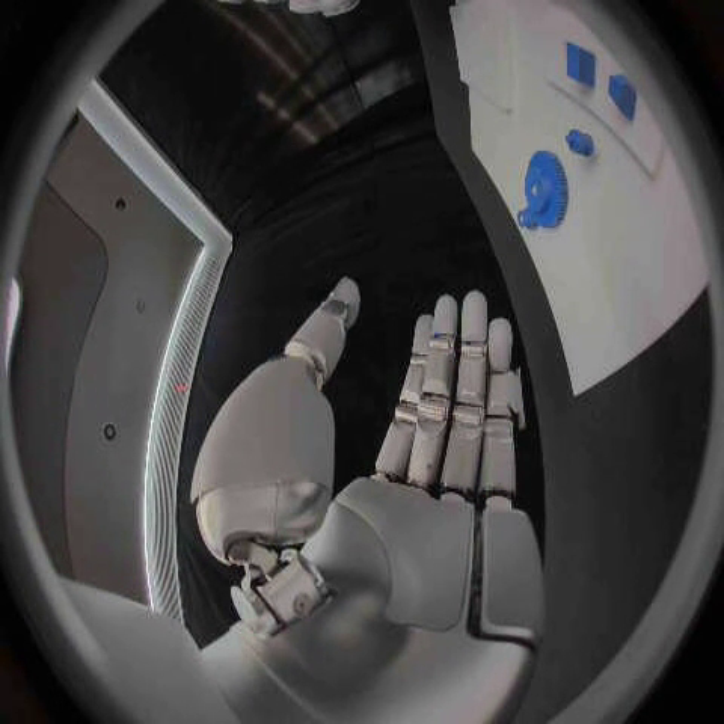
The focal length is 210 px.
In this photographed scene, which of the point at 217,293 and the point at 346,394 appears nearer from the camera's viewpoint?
the point at 346,394

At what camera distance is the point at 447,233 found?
0.67 m

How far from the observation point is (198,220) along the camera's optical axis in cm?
116.3

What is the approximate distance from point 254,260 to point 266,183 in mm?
544

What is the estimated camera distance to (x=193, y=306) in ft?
3.97

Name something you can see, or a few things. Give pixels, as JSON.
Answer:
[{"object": "gear", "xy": [540, 189]}]

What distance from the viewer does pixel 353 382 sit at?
0.66 metres

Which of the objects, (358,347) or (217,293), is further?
(217,293)

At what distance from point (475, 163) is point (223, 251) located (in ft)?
6.26

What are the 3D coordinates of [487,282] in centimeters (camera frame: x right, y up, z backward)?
(39.3, 20.1, -56.9)

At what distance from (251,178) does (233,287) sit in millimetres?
686

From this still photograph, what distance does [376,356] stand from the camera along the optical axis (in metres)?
0.66

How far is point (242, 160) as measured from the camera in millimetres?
1018

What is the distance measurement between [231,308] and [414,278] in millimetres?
1143

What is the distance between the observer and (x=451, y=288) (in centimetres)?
61.2

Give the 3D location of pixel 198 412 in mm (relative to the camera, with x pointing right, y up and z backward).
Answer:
(-1051, -259, -1033)

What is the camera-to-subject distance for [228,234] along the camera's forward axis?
1.47 m

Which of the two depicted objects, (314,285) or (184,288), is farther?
(184,288)
